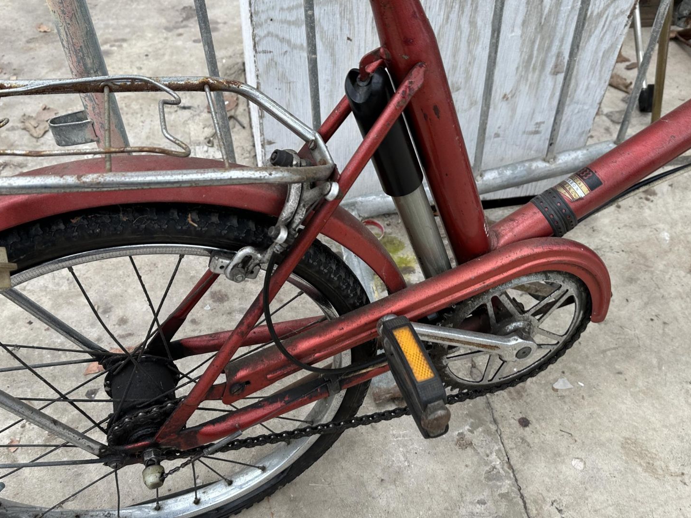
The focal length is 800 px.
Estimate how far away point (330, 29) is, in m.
1.128
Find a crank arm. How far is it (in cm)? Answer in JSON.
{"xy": [477, 340], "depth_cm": 85.9}
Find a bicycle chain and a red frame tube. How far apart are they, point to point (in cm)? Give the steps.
Bicycle chain: pixel (359, 418), depth ≈ 92.3 cm
Red frame tube: pixel (293, 254), depth ≈ 73.3 cm
Gap in the image plane ≈ 19.3 cm
Depth gap = 92.3 − 73.3 = 19.0 cm
Total distance = √(gap in the image plane² + depth gap²) = √(19.3² + 19.0²) = 27.1 cm
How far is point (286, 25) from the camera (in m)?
1.106
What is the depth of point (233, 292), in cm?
124.6
